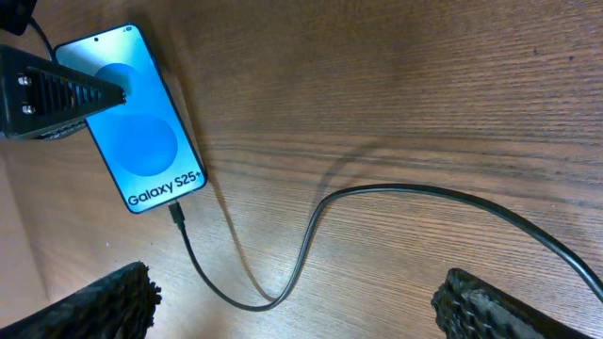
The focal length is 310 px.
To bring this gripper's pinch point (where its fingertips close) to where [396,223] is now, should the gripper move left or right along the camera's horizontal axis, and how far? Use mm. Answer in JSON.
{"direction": "right", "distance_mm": 62}

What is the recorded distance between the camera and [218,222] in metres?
0.30

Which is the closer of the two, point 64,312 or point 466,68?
point 64,312

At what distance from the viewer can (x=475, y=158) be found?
161mm

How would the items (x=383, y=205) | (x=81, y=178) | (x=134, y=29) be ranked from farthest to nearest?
(x=81, y=178), (x=134, y=29), (x=383, y=205)

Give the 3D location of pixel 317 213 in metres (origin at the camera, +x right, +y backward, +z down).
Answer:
(0.014, -0.228, 0.033)

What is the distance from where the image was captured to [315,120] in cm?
21.1

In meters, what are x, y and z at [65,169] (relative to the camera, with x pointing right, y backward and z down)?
(-0.387, -0.502, 0.000)

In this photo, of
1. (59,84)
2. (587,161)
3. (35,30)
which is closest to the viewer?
(587,161)

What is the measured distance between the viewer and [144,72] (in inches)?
10.56

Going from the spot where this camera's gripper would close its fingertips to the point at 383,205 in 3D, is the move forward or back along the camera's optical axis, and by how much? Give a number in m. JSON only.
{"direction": "forward", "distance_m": 0.102}

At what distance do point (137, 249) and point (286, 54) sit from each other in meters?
0.35

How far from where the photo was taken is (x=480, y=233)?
16.9 cm

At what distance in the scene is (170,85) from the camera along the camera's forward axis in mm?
293

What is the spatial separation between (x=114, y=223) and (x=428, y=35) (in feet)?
1.52

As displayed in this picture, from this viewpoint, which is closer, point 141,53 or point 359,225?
point 359,225

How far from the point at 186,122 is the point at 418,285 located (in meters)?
0.24

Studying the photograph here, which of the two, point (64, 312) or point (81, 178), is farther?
point (81, 178)

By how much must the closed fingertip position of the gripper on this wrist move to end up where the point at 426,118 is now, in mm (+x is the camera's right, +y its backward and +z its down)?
(71, -76, -63)

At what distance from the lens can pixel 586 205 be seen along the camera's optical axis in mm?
140

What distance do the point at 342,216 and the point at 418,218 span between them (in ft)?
0.17

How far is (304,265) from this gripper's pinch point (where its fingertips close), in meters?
0.16

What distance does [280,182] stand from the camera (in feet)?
0.79

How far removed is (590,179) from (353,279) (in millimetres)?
148

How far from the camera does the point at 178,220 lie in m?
0.31

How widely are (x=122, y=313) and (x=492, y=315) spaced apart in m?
0.09

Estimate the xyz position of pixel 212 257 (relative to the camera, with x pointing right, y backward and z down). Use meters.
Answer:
(-0.090, -0.319, 0.093)
